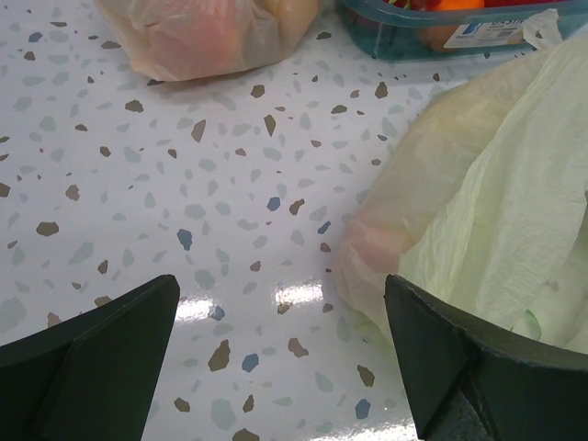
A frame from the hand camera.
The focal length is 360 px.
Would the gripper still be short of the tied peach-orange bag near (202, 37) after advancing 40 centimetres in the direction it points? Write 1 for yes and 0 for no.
0
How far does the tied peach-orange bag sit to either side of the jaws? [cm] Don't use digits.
Eight centimetres left
